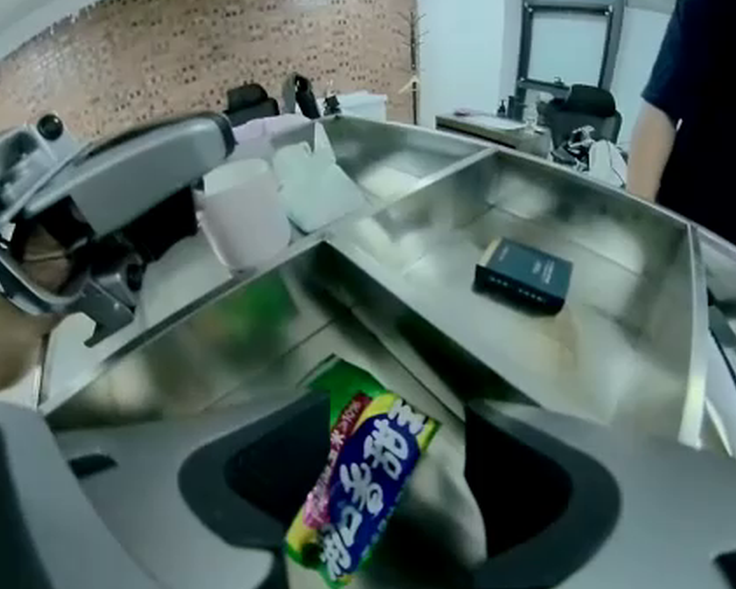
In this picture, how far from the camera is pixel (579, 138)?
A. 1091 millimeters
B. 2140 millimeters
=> A
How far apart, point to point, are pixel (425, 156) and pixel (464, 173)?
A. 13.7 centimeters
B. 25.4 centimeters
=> A
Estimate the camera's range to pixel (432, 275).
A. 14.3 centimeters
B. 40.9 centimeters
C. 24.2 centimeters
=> C
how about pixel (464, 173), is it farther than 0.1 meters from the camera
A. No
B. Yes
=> B
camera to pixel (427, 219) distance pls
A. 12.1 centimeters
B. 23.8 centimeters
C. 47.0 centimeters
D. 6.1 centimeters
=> B
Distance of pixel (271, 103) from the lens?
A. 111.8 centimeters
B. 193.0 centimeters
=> B
